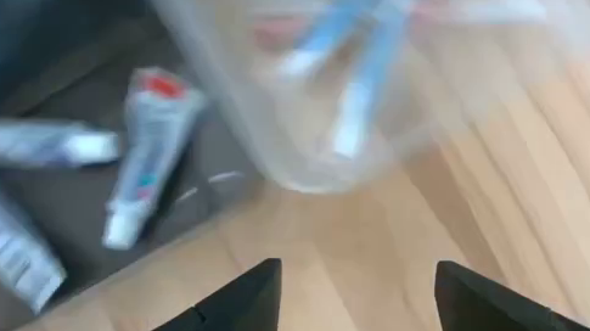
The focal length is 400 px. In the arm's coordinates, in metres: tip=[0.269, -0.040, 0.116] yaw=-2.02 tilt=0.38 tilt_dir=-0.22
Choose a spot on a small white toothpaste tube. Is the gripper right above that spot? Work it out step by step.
Small white toothpaste tube: pixel (4, 240)
Going straight down, the gripper lands at: (365, 239)
Gap right in the picture ~ -0.215 m
Gap up in the picture ~ 0.001 m
Picture right, in the arm's axes = (cos(yaw), sin(yaw)) = (cos(-2.02), sin(-2.02)) = (-0.434, -0.901)
Picture up, in the arm's axes = (-sin(yaw), cos(yaw)) = (0.901, -0.434)
Move = gap right * picture right + gap up * picture up = -0.215 * (-0.434, -0.901) + 0.001 * (0.901, -0.434) = (0.094, 0.193) m
New position = tip + move = (0.269, -0.040) + (0.094, 0.193) = (0.363, 0.153) m
Length of the move = sqrt(0.094**2 + 0.193**2) = 0.215 m
Lined up (within 0.02 m)? 0.215 >= 0.02, so no
